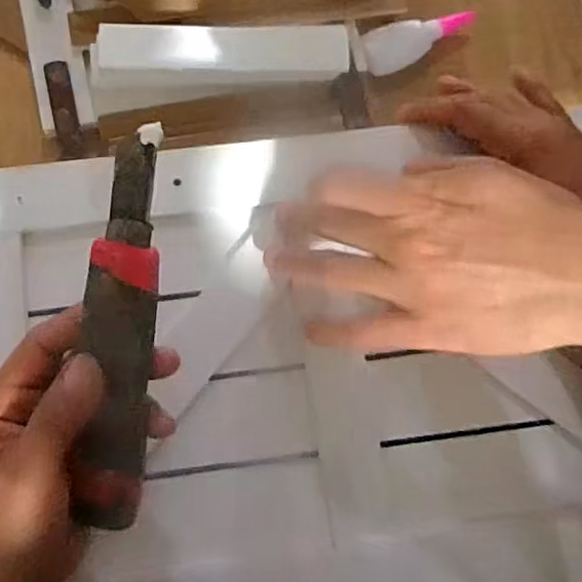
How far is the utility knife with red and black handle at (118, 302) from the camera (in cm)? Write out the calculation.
Endpoints: (133, 134), (103, 530)
Physical span ≈ 17.1 cm
Span in pixels = √((133 - 103)² + (530 - 134)²) = 397 px
Focal length ≈ 610 px
Depth = focal length · physical span / span in pixels = 610 · 17.1 / 397 = 26.3 cm
